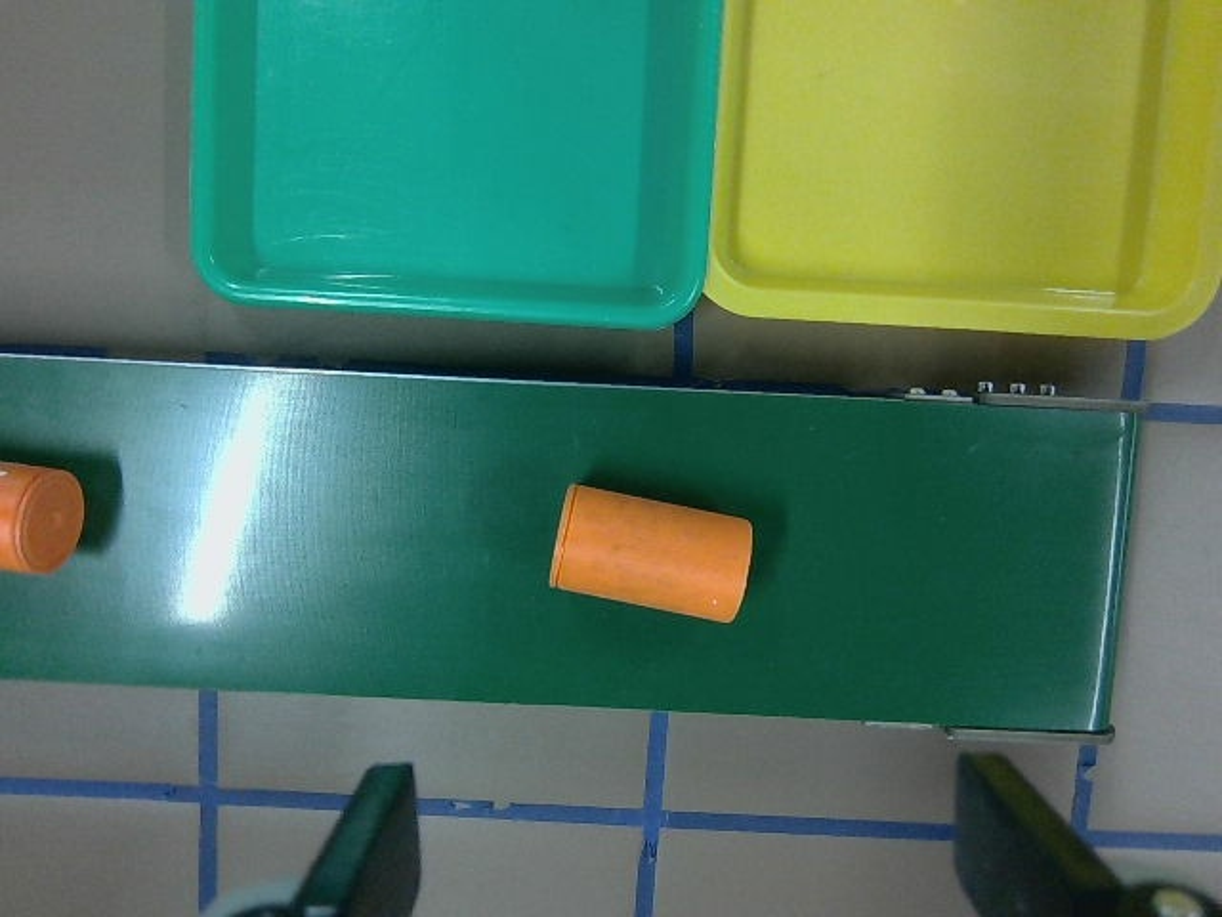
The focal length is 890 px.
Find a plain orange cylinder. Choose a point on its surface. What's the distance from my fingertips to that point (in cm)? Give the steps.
Where the fingertips would meet: pixel (680, 778), depth ≈ 16.0 cm
Plain orange cylinder: pixel (625, 549), depth ≈ 37.4 cm
Ahead = object depth − fingertip depth = 37.4 − 16.0 = 21.4 cm
Right of the fingertips ≈ -0.7 cm
Down from the fingertips ≈ -1.9 cm
Distance = √(ahead² + right² + down²) = √(21.4² + (-0.7)² + (-1.9)²) = 21.5 cm
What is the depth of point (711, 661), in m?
0.415
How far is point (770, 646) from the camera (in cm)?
41.4
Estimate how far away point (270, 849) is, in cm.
49.3
